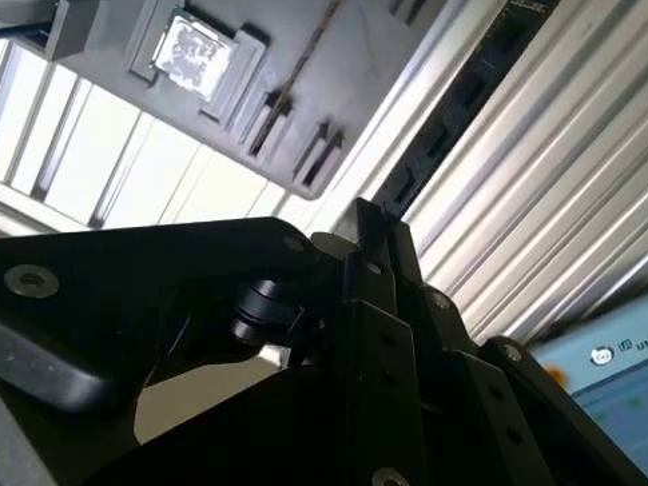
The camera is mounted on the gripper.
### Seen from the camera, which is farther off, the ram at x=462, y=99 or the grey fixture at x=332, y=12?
From the camera's viewpoint, the farther of the ram at x=462, y=99 and the grey fixture at x=332, y=12 is the grey fixture.

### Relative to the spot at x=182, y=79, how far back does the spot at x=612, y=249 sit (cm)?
The spot at x=612, y=249 sits deeper in the scene than the spot at x=182, y=79, by 6.1 centimeters.

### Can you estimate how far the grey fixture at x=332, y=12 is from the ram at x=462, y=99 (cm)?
As the crow flies, the ram at x=462, y=99 to the grey fixture at x=332, y=12 is 17.7 centimeters.

